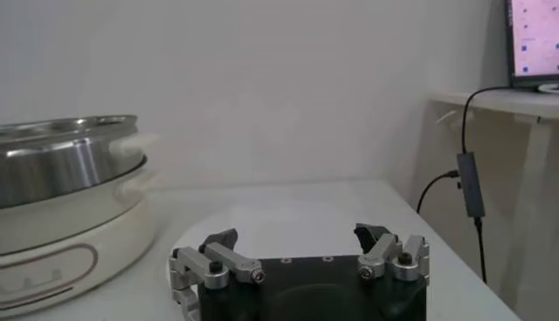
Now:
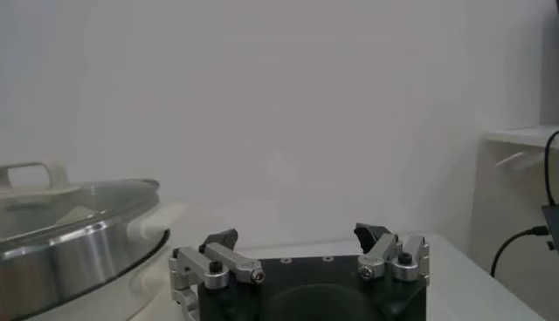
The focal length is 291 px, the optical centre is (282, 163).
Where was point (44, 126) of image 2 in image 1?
[22, 61]
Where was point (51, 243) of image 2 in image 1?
[44, 150]
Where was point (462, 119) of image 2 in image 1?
[412, 79]
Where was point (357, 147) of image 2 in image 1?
[318, 99]
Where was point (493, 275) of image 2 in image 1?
[418, 211]
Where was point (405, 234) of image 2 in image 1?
[356, 179]
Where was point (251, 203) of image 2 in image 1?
[222, 145]
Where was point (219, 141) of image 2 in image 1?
[193, 87]
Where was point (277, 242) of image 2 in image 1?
[244, 182]
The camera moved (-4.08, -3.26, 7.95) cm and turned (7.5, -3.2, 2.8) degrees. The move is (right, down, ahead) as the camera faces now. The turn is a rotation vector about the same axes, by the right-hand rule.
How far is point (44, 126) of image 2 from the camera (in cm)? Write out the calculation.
Match in image 1: (22, 61)
Lens distortion: small
Without the rotation = (22, 61) rotated by (-7.5, 3.2, -2.8) degrees = (54, 117)
Shift in x = 54 - 44 = 10 px
Pixels from centre = 54 - 282 = -228 px
Depth = (focal length * move right - pixels from centre * move ahead) / shift = (291 * (-4.08) - (-228) * 7.95) / 10 = (-1187.28 - (-1812.6)) / 10 = 625.32 / 10 = 62.5 cm
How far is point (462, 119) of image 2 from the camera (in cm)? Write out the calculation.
Match in image 1: (412, 79)
Lens distortion: small
Without the rotation = (412, 79) rotated by (-7.5, 3.2, -2.8) degrees = (424, 111)
Shift in x = 424 - 462 = -38 px
Pixels from centre = 424 - 282 = 142 px
Depth = (focal length * move right - pixels from centre * move ahead) / shift = (291 * (-4.08) - 142 * 7.95) / (-38) = (-1187.28 - 1128.9) / (-38) = -2316.18 / (-38) = 61.0 cm
